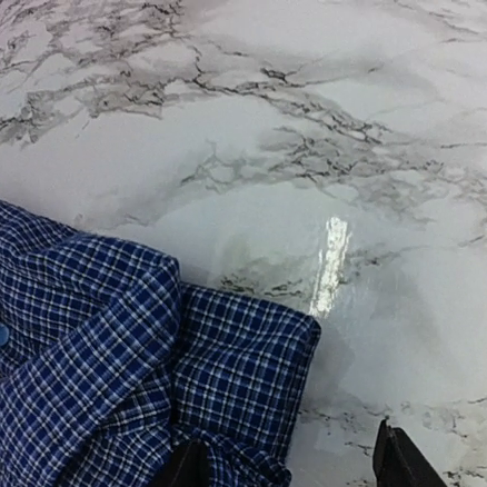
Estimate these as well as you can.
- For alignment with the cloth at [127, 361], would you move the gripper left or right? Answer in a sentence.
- With respect to the fingers, the cloth at [127, 361] is located on the left.
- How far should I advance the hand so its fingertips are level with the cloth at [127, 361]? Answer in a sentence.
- The axial distance from the jaws to the cloth at [127, 361] is 3.3 cm.
